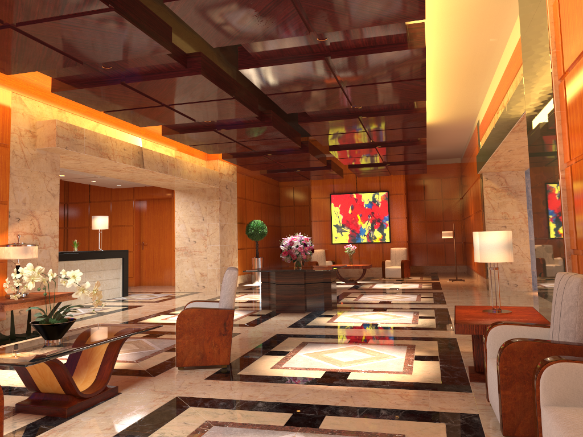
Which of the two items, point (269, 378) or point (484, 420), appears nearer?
point (484, 420)

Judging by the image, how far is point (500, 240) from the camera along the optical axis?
4487 millimetres

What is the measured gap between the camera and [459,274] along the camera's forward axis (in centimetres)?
1714

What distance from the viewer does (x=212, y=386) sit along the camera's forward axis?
433 cm

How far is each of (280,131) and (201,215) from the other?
4973 millimetres

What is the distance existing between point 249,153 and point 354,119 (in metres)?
4.09

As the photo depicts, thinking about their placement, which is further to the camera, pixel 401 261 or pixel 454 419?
pixel 401 261

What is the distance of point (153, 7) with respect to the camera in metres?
6.26

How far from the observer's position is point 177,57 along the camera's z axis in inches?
236

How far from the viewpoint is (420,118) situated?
866 centimetres

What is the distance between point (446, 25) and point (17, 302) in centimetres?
663

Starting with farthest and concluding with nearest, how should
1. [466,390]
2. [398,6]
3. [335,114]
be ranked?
1. [335,114]
2. [398,6]
3. [466,390]

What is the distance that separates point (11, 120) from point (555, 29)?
6.99m

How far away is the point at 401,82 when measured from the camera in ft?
21.8

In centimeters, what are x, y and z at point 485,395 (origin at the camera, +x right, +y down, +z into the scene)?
(149, 152, 389)

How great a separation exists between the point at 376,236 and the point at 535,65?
11.7 m

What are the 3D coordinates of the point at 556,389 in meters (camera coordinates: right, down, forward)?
(1.32, 0.95, 2.51)

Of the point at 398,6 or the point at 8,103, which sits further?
the point at 8,103

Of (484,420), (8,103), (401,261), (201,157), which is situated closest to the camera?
(484,420)

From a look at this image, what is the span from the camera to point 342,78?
21.1 feet

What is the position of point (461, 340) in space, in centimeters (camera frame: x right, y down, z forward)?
(203, 170, 602)

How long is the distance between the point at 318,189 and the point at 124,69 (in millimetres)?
11901

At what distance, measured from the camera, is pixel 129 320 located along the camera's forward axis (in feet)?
27.3
